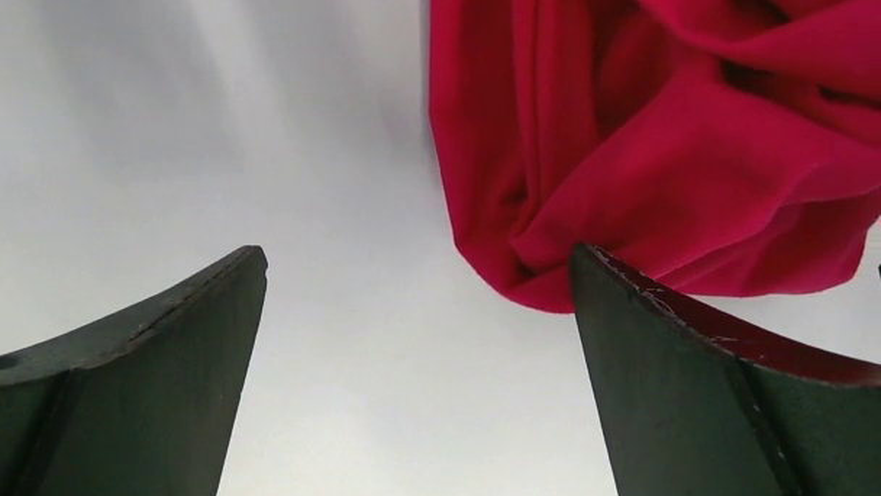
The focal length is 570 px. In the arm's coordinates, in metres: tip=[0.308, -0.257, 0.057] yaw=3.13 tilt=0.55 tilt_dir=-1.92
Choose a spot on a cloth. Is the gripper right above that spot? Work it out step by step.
Cloth: at (657, 7)
Going straight down, the gripper lands at: (390, 198)
Gap right in the image ≈ 0.051 m
Gap up in the image ≈ 0.063 m
Image right, in the arm's axes = (cos(yaw), sin(yaw)) = (cos(3.13), sin(3.13)) = (-1.000, 0.012)
Image up, in the arm's axes = (-sin(yaw), cos(yaw)) = (-0.012, -1.000)
Move = gap right * image right + gap up * image up = 0.051 * (-1.000, 0.012) + 0.063 * (-0.012, -1.000) = (-0.052, -0.062) m
Target = tip + move = (0.308, -0.257) + (-0.052, -0.062) = (0.256, -0.319) m
Length of the move = sqrt((-0.052)^2 + (-0.062)^2) = 0.081 m
Lined up (within 0.02 m)? 0.081 >= 0.02, so no
